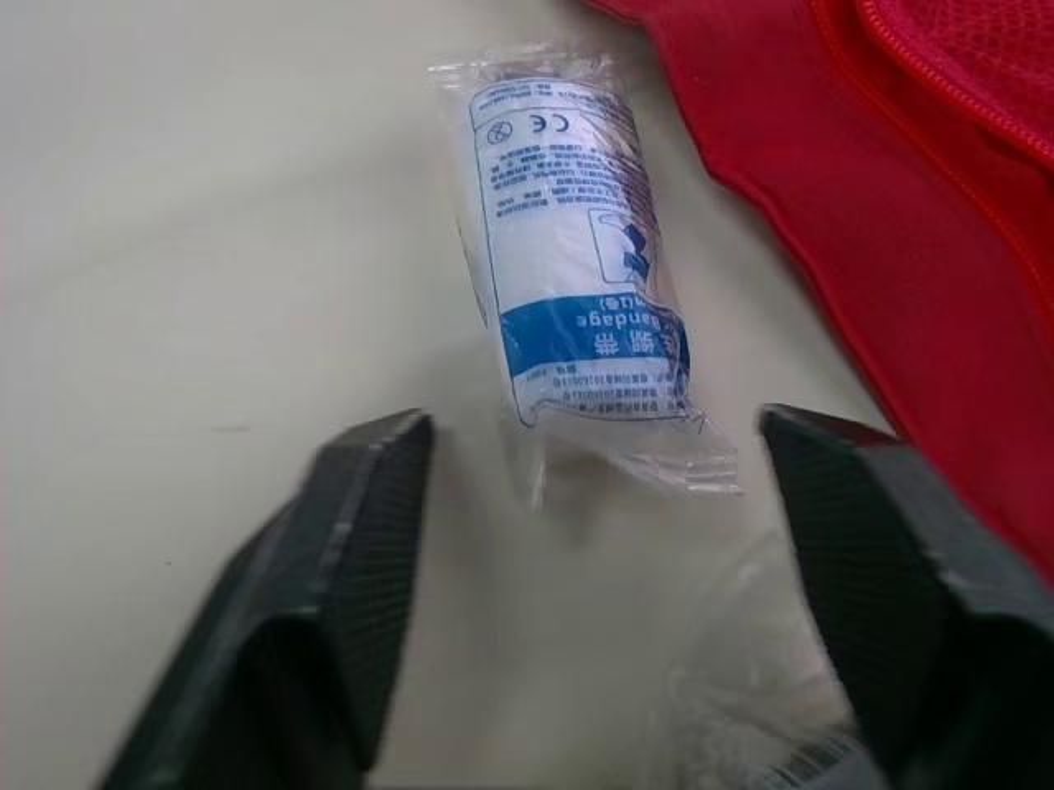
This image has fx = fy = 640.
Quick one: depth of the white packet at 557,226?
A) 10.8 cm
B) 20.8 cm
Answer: A
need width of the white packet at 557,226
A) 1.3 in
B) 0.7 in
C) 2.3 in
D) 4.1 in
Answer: A
